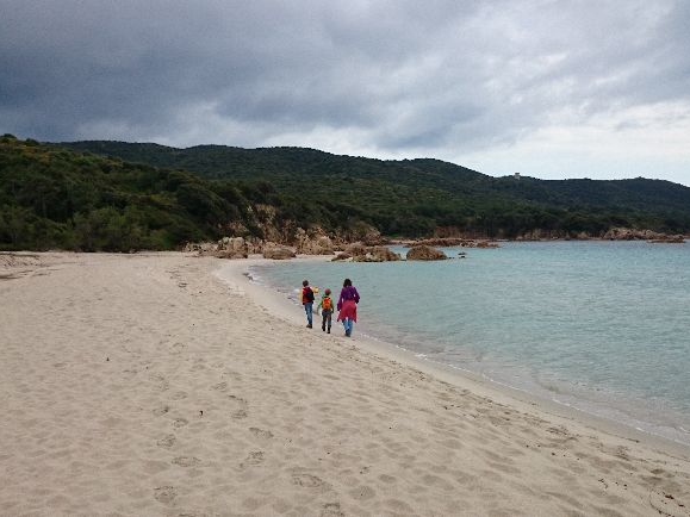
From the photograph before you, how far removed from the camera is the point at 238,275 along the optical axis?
39.2m

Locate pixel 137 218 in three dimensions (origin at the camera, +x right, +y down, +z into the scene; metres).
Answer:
(-29.59, -5.65, 67.30)

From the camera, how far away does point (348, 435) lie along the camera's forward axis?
6.69 m

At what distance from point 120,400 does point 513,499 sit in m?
5.99

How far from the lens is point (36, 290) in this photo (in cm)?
2116

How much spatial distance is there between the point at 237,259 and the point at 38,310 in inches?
1802

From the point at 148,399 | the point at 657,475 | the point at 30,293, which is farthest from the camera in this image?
the point at 30,293

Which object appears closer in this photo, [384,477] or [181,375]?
[384,477]

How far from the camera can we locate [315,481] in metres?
5.33

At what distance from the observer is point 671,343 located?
16976 millimetres

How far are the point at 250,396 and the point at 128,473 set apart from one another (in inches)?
121

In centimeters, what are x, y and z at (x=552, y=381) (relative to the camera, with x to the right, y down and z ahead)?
(515, 308, 1232)

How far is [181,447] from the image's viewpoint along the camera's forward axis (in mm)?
6082

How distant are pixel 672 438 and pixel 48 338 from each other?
13.8 metres

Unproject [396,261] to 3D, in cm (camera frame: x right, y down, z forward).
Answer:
(657, 42, 6344)

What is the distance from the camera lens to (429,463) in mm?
5924

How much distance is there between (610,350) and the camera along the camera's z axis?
15845mm

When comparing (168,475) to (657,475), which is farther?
(657,475)

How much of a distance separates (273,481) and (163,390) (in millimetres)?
3889

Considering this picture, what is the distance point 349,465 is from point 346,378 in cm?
404

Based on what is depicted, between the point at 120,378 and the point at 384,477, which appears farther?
the point at 120,378

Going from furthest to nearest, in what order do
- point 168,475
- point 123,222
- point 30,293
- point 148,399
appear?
point 123,222 → point 30,293 → point 148,399 → point 168,475

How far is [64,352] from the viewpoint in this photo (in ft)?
35.4
